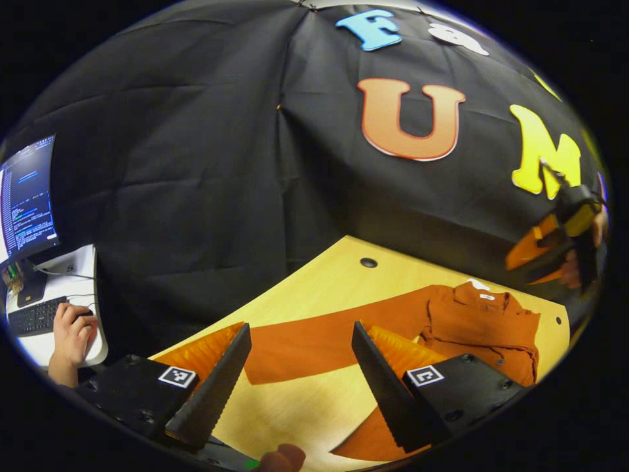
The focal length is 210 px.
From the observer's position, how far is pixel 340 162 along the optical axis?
60.7 cm

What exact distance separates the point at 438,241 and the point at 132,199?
0.957m

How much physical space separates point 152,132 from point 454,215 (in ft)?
3.023

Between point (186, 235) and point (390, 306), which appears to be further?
point (186, 235)

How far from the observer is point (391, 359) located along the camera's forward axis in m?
0.090

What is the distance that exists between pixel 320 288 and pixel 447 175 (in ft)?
1.557

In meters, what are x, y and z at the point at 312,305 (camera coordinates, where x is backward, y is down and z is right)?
(-0.396, 0.158, -0.004)

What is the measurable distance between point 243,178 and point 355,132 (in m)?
0.389

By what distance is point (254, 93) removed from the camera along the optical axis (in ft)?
1.695

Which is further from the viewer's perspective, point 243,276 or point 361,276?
point 243,276

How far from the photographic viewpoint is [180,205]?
1.818ft

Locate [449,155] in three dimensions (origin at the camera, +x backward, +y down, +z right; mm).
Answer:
(-443, -247, 365)

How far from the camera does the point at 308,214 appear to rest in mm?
763

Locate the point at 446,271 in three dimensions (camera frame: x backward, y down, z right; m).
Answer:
(-0.584, 0.127, 0.435)

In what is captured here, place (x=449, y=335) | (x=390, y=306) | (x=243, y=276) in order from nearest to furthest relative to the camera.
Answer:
(x=449, y=335), (x=390, y=306), (x=243, y=276)

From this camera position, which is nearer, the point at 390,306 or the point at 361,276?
the point at 390,306

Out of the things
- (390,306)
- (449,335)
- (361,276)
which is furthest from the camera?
(361,276)

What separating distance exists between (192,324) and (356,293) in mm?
705

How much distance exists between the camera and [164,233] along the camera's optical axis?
0.559 meters

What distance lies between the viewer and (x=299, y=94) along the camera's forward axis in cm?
55.3

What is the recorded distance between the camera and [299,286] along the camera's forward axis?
456 mm

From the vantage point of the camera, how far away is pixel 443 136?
1.412 feet

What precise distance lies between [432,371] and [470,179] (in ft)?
1.880
